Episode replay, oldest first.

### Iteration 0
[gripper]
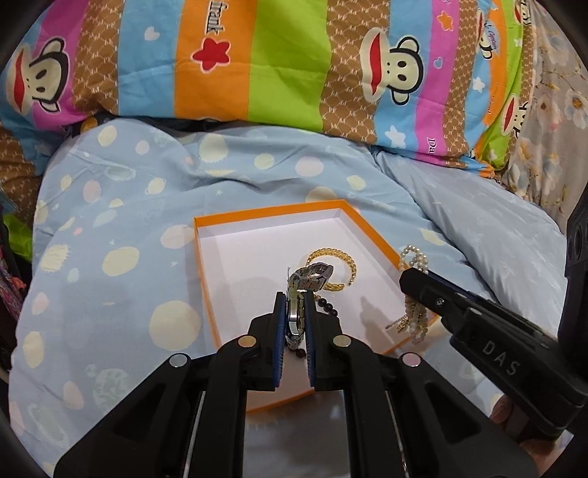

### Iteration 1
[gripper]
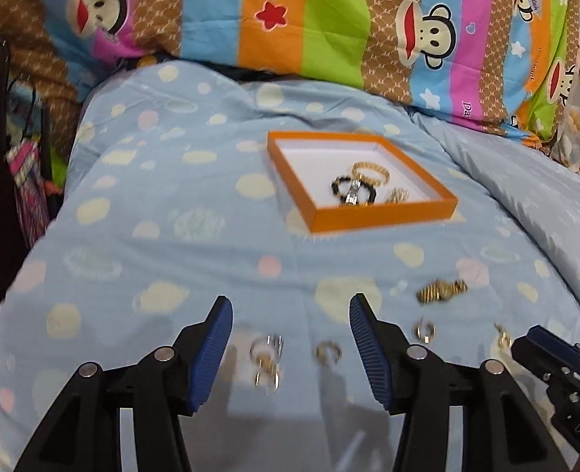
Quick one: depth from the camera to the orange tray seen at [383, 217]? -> 11.0 inches
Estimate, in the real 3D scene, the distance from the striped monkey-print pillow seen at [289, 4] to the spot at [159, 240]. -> 21.1 inches
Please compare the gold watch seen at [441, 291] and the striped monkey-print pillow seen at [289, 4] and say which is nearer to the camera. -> the gold watch
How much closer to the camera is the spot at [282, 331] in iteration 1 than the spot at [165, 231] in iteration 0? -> 2.7 inches
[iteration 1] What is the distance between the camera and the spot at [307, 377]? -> 6.3 inches
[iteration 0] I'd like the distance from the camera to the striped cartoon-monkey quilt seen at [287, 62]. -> 12.7 inches
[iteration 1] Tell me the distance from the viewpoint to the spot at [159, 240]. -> 9.4 inches
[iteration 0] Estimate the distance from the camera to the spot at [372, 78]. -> 14.4 inches
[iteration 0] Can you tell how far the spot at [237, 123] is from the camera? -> 15.2 inches
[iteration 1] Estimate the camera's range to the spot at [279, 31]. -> 17.8 inches
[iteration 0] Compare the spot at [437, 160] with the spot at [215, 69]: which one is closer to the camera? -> the spot at [215, 69]
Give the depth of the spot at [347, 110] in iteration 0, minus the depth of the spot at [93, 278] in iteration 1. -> 9.1 inches
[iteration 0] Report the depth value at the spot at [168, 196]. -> 11.2 inches
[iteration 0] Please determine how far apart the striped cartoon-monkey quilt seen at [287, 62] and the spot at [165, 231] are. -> 14.0 inches
